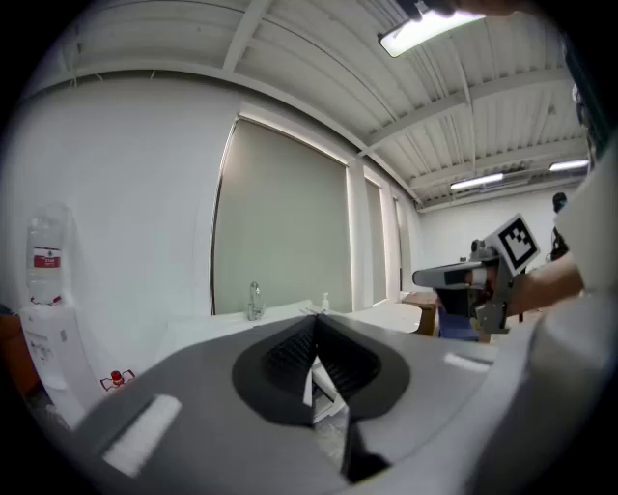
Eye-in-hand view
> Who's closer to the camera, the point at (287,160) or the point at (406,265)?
point at (287,160)
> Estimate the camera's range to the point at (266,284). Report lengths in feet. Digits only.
3.7
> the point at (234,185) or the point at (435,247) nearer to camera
point at (234,185)
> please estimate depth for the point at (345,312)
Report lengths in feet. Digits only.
5.4
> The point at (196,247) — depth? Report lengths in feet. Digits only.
2.4
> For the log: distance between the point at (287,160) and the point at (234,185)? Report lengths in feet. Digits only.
2.1
